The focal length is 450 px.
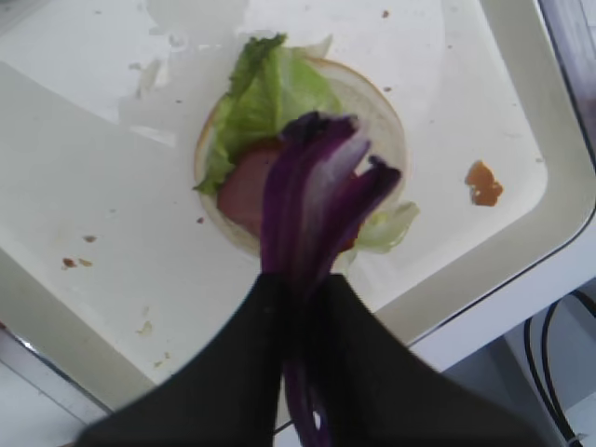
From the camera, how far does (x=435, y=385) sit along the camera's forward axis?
0.222 ft

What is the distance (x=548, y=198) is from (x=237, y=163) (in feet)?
0.55

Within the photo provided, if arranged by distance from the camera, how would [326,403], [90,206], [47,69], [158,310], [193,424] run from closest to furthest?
[193,424]
[326,403]
[47,69]
[90,206]
[158,310]

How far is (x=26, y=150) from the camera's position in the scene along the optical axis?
0.19 meters

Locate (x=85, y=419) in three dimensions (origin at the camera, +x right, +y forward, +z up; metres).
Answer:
(-0.104, 0.224, -0.106)

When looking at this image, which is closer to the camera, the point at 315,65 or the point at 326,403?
the point at 326,403

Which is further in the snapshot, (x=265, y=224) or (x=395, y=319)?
(x=395, y=319)

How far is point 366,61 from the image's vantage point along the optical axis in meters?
0.20

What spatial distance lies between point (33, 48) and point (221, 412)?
169 millimetres

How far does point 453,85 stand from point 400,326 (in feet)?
0.41

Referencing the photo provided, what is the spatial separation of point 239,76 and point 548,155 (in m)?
0.16

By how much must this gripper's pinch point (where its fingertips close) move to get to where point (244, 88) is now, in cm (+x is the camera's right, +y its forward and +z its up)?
(-2.0, 4.2, 6.9)

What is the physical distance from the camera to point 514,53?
8.14 inches

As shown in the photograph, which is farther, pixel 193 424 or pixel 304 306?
pixel 304 306

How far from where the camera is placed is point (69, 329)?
214 mm

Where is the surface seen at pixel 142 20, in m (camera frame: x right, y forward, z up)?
(-0.060, 0.177, 0.070)

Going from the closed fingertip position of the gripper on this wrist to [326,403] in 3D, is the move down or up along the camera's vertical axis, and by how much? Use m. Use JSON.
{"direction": "down", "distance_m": 0.020}

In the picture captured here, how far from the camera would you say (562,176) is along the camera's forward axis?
0.23m

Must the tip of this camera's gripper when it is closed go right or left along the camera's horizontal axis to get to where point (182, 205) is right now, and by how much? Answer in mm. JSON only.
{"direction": "left", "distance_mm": 54}

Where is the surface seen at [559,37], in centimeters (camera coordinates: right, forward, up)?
(11.3, 19.9, 7.1)

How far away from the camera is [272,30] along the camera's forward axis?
187mm

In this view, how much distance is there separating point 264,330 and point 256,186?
90 millimetres

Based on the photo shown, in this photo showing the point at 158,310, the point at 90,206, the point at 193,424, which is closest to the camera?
the point at 193,424

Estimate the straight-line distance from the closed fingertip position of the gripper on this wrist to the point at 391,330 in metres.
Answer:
0.14

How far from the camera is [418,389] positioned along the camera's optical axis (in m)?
0.07

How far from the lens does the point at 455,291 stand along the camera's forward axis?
0.776 ft
